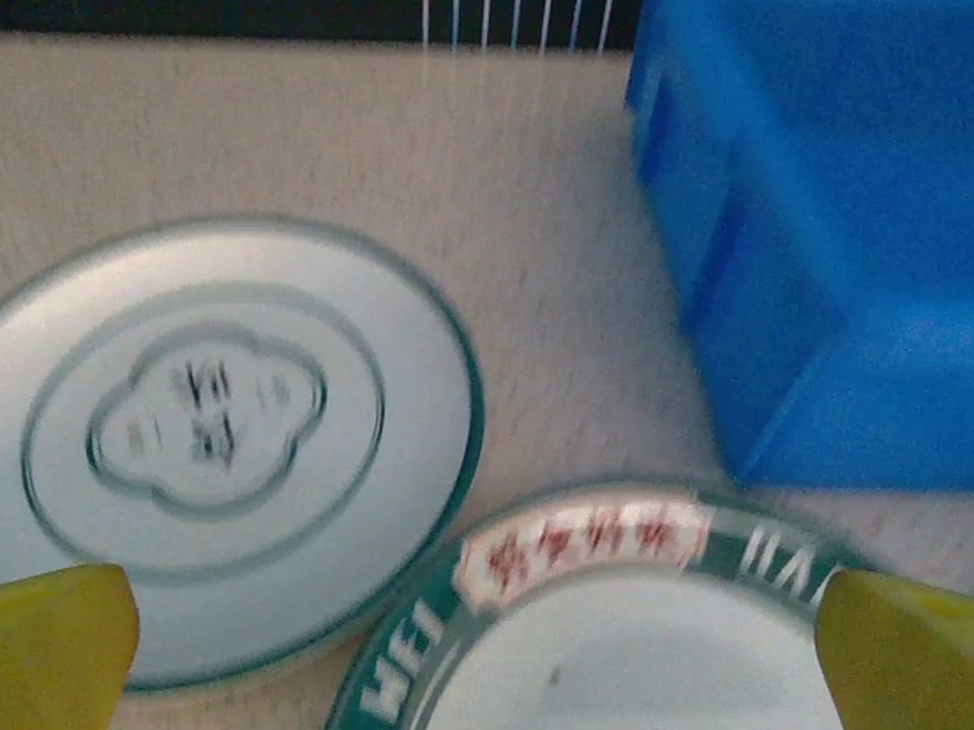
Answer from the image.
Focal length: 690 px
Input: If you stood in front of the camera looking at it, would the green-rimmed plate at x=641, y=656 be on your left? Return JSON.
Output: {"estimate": "yes"}
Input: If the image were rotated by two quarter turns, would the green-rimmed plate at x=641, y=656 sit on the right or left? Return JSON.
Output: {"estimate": "left"}
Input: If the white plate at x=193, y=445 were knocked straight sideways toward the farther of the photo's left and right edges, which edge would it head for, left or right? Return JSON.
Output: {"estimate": "right"}
